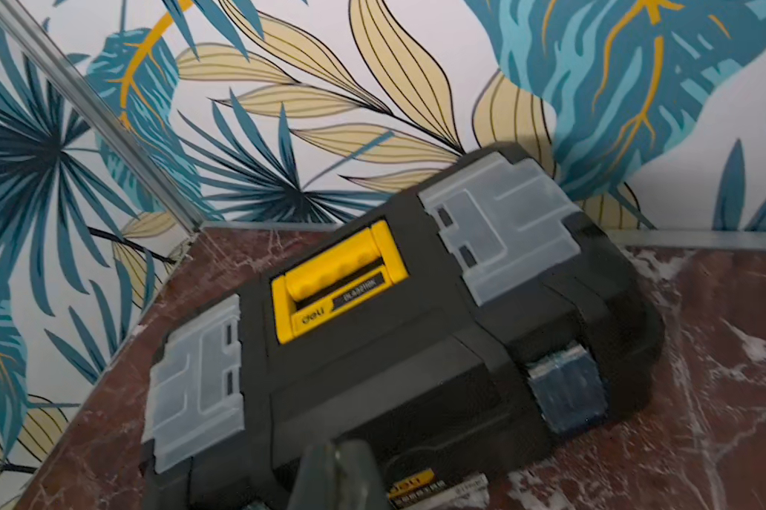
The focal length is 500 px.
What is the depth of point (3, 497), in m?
0.743
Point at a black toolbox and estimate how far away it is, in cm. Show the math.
Pixel: (459, 333)
Edges: (145, 486), (617, 250)
Apparent size = √((617 − 145)² + (486 − 250)²) = 528 px
Physical size ≈ 38.4 cm
Distance = focal length × physical size / apparent size = 500 × 38.4 / 528 = 36.4 cm
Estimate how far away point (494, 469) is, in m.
0.422
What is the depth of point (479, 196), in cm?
42.1
